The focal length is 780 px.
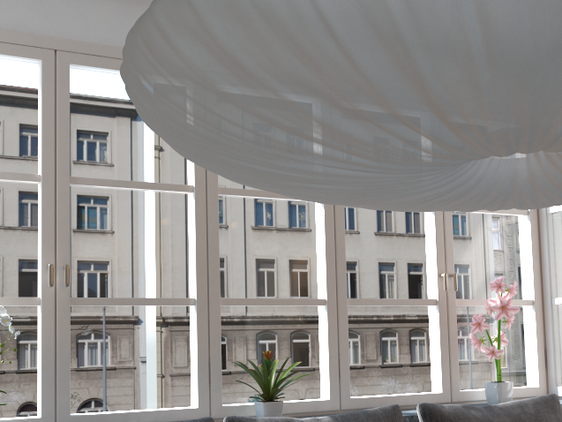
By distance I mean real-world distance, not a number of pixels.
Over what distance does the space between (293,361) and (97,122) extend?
74.2 feet

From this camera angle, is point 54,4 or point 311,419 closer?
point 311,419

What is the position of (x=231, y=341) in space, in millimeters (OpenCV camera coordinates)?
(-3400, 8951, 53207)

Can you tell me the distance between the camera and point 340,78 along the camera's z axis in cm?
106

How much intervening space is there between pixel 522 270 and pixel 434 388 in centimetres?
614

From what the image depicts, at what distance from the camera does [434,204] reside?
1712 mm

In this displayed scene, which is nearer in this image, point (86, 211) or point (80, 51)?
point (80, 51)

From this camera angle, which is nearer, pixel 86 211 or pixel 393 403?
pixel 393 403

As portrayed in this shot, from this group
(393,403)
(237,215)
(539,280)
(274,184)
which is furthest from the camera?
(237,215)

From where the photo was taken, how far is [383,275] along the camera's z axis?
52832mm

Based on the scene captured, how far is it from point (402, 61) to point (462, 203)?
30.3 inches

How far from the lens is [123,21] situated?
3.69 metres

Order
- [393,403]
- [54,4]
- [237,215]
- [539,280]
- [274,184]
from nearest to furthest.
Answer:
[274,184]
[54,4]
[393,403]
[539,280]
[237,215]

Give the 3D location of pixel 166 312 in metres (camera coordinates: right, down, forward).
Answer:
(-7.96, 7.08, 53.96)

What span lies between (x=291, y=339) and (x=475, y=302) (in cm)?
4917

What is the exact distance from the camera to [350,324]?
5245 centimetres

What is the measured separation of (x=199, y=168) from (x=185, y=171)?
52288mm

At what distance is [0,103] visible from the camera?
189ft

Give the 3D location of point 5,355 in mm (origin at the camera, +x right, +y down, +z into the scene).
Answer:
(-19488, 10223, 55045)

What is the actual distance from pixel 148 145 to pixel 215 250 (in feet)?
84.9

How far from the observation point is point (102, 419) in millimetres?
3324

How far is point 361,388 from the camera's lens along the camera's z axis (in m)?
51.3

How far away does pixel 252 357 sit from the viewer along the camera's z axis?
52810 millimetres
